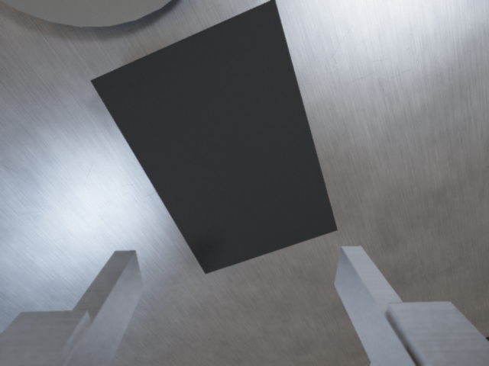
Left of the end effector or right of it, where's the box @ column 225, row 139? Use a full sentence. The box @ column 225, row 139 is positioned to the gripper's left.
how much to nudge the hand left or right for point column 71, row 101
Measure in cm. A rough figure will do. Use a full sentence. Compared with the fingertips, point column 71, row 101 sits off to the side by 14 cm left.
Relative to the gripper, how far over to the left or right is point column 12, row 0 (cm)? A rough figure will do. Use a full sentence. The lateral offset of point column 12, row 0 from the gripper fingertips is 15 cm left.
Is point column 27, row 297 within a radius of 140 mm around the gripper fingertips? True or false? False
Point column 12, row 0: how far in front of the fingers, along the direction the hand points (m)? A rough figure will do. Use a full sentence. The approach-axis offset between the TCP and point column 12, row 0 is 0.12 m.
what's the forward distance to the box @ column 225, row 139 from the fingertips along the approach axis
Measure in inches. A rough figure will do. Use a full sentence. The along-axis distance from the fingertips to the box @ column 225, row 139 works out to 4 in.
